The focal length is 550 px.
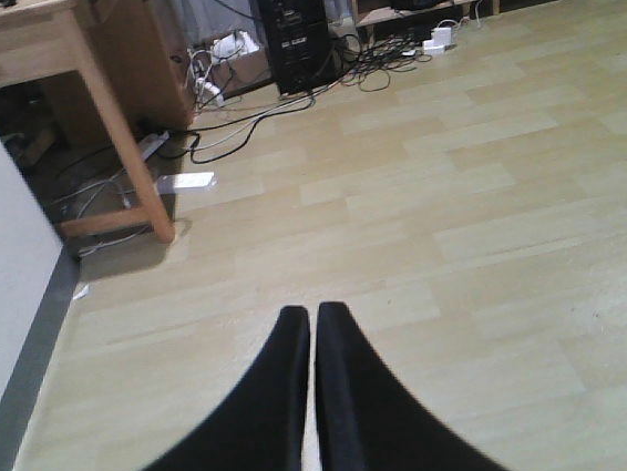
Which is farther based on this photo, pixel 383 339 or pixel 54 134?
pixel 54 134

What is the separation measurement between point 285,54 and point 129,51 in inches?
23.83

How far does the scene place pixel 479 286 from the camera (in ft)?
4.277

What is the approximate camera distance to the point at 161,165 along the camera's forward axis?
2.057 m

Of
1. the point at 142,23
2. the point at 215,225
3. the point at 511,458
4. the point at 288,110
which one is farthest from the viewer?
the point at 288,110

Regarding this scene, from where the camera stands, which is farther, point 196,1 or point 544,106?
point 196,1

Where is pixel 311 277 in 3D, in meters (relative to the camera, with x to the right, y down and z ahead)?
(-0.004, 0.110, 1.434)

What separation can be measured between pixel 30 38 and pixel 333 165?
950mm

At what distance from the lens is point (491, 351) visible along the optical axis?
3.813 ft

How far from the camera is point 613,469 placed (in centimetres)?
94.2

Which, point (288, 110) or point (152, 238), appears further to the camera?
point (288, 110)

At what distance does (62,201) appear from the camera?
6.478 feet

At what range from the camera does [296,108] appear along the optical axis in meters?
2.211

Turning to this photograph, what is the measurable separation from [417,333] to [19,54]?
3.727 feet

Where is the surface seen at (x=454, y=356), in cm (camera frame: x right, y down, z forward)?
(29.7, 25.3, 117.0)

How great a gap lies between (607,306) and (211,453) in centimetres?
130.1

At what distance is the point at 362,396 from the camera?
0.267 feet

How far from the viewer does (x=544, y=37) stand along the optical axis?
7.462ft

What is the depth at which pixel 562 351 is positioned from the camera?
1.130 m

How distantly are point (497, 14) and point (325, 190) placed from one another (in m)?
1.484

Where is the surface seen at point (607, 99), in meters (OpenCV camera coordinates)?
(0.980, -0.455, 1.814)

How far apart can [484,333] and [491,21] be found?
184.1 centimetres

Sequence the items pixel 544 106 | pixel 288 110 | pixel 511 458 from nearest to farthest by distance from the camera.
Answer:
pixel 511 458, pixel 544 106, pixel 288 110
